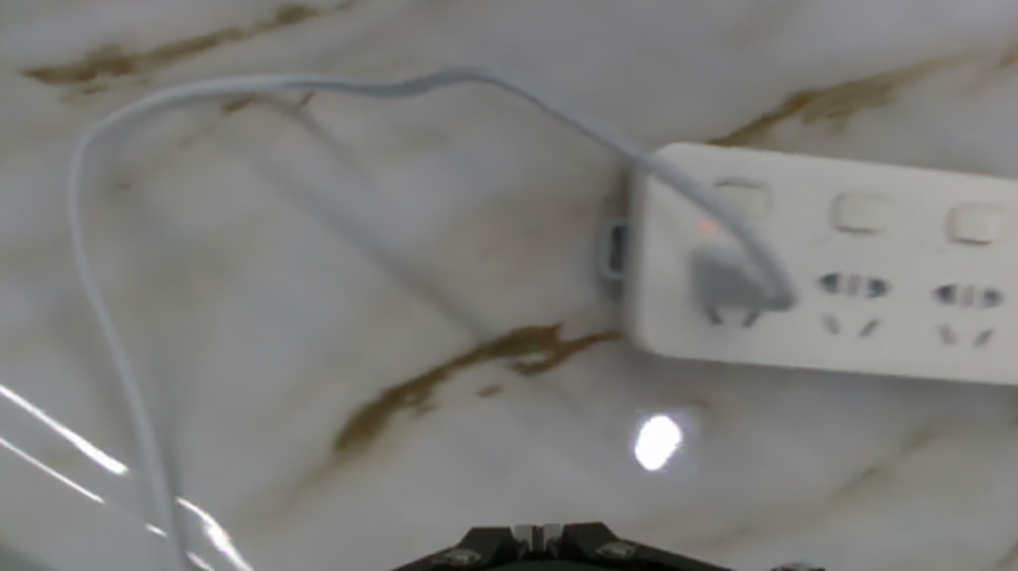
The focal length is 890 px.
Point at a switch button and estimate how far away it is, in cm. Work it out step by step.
Position in the image: (973, 223)
Edges: (947, 225), (1001, 225)
Size in pixels = 1001 - 947 = 54 px
Physical size ≈ 2.0 cm
Distance from the camera = focal length × physical size / size in pixels = 890 × 2.0 / 54 = 33.0 cm
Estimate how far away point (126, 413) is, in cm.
30.5
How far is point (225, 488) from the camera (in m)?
0.310
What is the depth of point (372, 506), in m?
0.318
